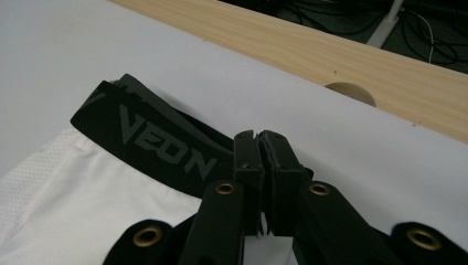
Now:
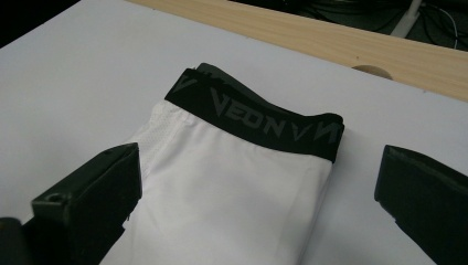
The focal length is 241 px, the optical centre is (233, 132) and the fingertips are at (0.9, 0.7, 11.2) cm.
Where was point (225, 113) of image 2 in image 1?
[135, 140]
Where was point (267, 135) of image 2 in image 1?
[188, 175]
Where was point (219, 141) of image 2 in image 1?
[120, 179]
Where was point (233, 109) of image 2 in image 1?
[146, 136]
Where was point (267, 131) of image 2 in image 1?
[189, 170]
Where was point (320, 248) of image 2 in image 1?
out of view
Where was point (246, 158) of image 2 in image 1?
[154, 205]
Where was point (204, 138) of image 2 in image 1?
[103, 174]
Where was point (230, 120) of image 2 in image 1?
[139, 151]
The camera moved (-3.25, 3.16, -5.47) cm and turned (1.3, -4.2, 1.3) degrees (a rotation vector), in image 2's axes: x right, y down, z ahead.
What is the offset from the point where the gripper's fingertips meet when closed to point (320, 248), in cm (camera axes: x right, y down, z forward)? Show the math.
Match in image 1: out of view, so can't triangulate
Estimated depth ≈ 15.5 cm
Right of the camera = (x - centre x) × depth / focal length = (320 - 233) × 15.5 / 241 = 5.6 cm
Down from the camera = (y - centre y) × depth / focal length = (248 - 132) × 15.5 / 241 = 7.5 cm
From the fingertips = (right, down, depth) - fingertips = (5.6, 7.5, 15.5) - (0.9, 0.7, 11.2) = (4.7, 6.8, 4.3) cm
Would closing now pinch that exact spot? no
